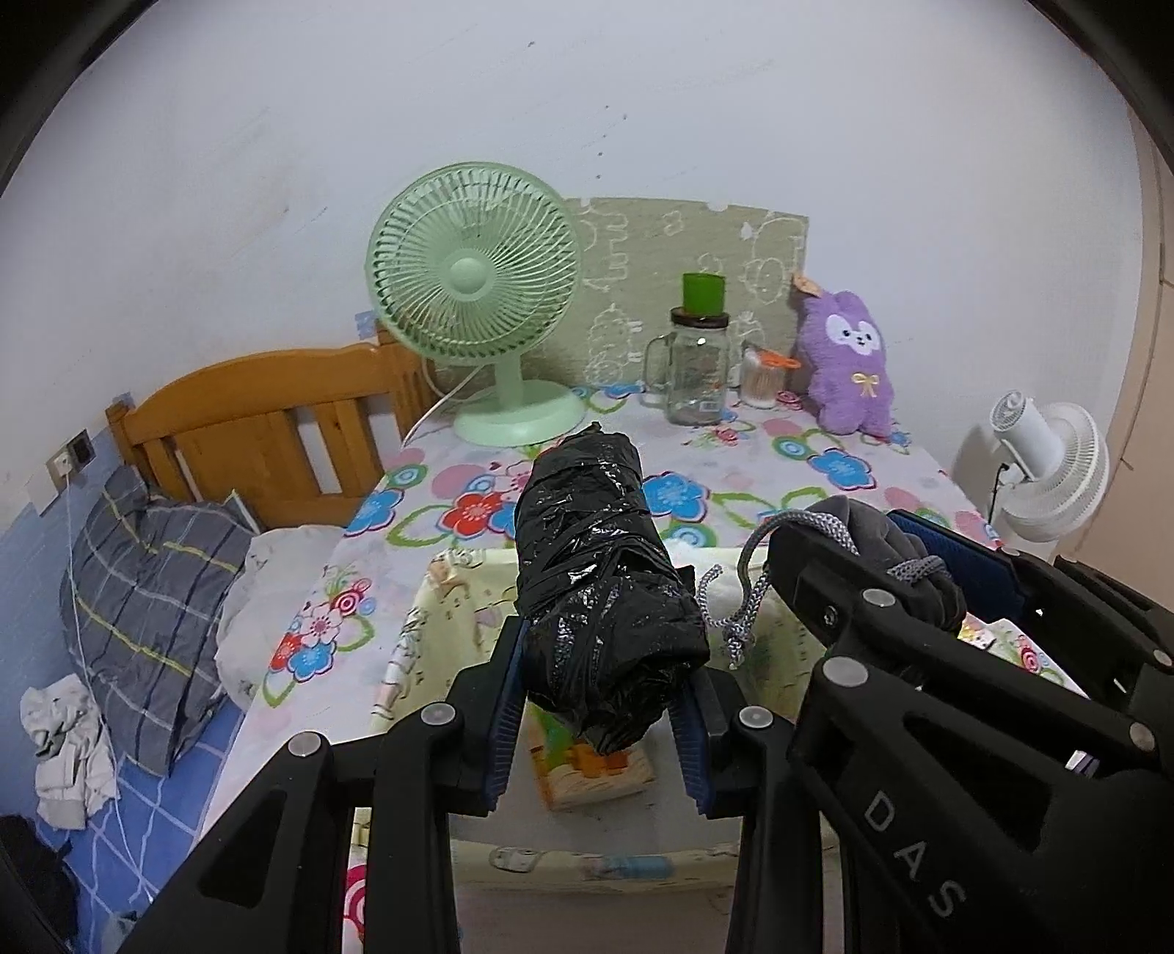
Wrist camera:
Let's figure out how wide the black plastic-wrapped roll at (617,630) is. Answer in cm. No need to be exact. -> roughly 4 centimeters
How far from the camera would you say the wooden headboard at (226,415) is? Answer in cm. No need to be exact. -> roughly 65 centimeters
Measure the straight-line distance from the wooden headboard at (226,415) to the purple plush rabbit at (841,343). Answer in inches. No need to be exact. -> roughly 41 inches
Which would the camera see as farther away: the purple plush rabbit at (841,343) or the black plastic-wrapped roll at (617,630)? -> the purple plush rabbit
